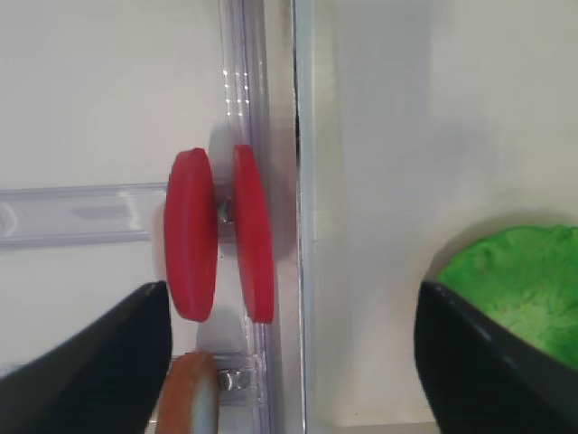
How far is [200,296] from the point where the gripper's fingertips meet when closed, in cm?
7.8

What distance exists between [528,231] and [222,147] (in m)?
0.17

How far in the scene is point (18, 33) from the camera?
0.738 feet

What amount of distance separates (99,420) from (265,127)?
180mm

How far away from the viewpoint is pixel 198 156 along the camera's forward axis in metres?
0.20

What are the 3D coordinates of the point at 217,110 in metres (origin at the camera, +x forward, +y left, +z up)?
(0.239, 0.039, 0.046)

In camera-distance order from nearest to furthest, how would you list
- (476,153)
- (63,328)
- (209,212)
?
(209,212), (476,153), (63,328)

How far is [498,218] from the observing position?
0.836 ft

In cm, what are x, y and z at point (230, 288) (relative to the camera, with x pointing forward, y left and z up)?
(27.0, 3.6, -5.6)

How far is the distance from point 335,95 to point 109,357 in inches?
7.21

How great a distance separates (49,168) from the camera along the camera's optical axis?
0.24 meters

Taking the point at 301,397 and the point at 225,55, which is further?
the point at 301,397

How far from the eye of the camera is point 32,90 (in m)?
0.23

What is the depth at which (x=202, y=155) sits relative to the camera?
20.6 centimetres

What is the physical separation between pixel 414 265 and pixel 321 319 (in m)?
0.07

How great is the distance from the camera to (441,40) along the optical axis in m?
0.23

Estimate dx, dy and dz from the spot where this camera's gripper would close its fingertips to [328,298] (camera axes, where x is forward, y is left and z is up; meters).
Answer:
(0.151, -0.023, -0.034)

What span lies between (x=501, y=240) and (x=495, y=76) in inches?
3.38

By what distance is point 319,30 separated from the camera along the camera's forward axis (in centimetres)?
22.6

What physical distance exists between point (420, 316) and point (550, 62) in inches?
7.15

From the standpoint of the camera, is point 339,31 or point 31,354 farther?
point 31,354

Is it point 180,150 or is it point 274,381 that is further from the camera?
point 274,381

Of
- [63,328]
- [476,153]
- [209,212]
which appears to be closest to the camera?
[209,212]

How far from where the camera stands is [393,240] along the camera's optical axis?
26.0cm

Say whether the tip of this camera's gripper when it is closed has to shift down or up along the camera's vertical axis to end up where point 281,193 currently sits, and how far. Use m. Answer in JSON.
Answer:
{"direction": "up", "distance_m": 0.030}

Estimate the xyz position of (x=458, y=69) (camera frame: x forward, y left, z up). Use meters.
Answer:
(0.231, -0.087, 0.066)

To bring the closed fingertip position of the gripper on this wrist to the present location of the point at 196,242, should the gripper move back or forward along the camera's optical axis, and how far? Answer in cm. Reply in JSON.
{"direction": "forward", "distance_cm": 5.6}
